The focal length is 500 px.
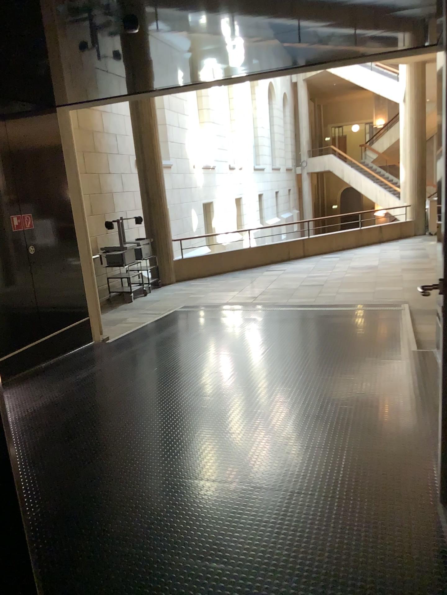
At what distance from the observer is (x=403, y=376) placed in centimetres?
402

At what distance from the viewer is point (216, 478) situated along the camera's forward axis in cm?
277

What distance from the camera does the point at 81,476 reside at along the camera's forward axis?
9.36 ft

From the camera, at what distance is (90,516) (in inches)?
97.2

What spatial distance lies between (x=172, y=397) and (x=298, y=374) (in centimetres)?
112

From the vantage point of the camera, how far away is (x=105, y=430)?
3510 mm

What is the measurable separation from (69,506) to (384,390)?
7.91 ft

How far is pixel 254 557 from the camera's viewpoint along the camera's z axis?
2107mm

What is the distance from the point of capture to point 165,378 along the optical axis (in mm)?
4391

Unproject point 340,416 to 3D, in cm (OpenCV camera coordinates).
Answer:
(83, 88, 349)

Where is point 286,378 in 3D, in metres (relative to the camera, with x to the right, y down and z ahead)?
(0.55, 0.76, 4.27)

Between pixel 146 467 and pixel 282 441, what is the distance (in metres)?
0.87

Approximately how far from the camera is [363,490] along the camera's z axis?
101 inches

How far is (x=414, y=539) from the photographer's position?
2.16 meters

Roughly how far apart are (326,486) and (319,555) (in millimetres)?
567

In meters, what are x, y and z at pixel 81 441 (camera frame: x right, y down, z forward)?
(-0.95, 1.01, 3.33)

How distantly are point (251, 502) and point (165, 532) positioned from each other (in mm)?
464
